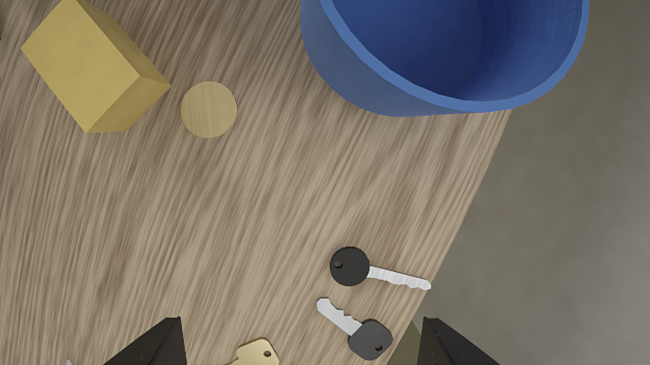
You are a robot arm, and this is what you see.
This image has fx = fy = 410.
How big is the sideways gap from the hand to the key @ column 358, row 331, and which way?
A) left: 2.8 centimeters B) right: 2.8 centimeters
B
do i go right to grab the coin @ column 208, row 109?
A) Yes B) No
B
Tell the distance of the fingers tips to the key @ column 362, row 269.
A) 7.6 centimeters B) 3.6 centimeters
A
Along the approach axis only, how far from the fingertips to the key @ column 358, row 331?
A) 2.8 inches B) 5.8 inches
A
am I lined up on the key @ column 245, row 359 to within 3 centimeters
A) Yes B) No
B
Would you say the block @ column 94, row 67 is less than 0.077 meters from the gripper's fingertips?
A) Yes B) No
B
